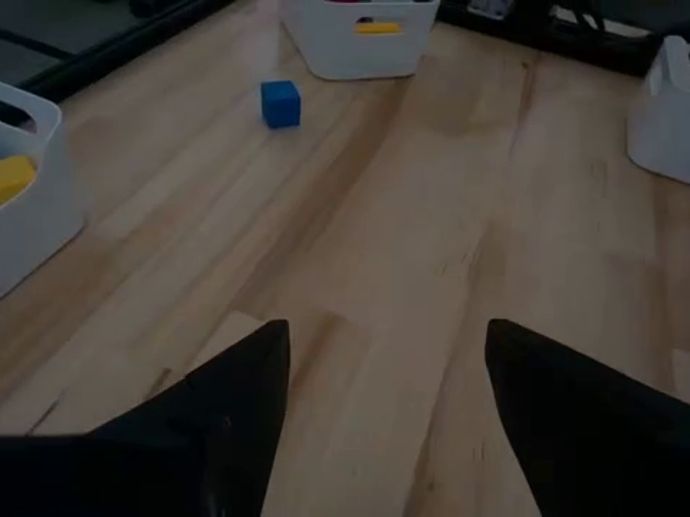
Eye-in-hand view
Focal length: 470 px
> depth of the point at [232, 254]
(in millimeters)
approximately 320mm
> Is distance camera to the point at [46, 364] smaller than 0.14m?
no
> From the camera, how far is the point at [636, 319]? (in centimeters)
approximately 32.1cm
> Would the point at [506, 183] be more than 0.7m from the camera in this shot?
no
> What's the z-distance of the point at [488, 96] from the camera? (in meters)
approximately 0.506m
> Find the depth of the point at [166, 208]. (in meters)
approximately 0.341m
